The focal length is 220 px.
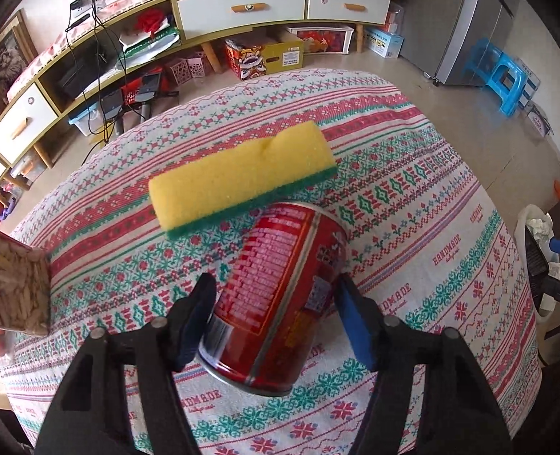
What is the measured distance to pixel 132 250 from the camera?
135mm

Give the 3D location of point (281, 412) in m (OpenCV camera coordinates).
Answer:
(0.002, 0.113, 0.102)

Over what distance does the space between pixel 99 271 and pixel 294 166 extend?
15.7 centimetres

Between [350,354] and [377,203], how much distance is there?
106 millimetres

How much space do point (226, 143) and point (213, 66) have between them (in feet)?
2.622

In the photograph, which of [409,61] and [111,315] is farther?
[409,61]

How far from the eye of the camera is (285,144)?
0.310ft

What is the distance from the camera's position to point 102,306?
4.58 inches

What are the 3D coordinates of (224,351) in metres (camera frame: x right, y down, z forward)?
(-0.021, 0.048, 0.074)

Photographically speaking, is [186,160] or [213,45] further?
[213,45]

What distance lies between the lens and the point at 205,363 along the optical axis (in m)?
0.074

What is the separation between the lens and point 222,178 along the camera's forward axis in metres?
0.090

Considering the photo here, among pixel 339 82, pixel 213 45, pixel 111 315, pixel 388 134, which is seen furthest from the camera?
pixel 213 45

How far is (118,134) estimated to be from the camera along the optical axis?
0.561 m

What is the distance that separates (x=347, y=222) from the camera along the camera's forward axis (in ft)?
0.483

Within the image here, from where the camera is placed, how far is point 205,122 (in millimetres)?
180

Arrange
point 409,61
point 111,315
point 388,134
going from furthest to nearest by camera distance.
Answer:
point 409,61 → point 388,134 → point 111,315

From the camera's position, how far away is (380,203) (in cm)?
15.4

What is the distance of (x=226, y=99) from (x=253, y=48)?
0.646 metres

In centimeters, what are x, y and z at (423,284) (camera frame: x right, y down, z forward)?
(10.1, 4.1, 13.1)

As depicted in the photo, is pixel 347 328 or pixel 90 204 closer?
pixel 347 328

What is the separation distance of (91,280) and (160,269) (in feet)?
0.213

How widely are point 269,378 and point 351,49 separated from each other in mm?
1318
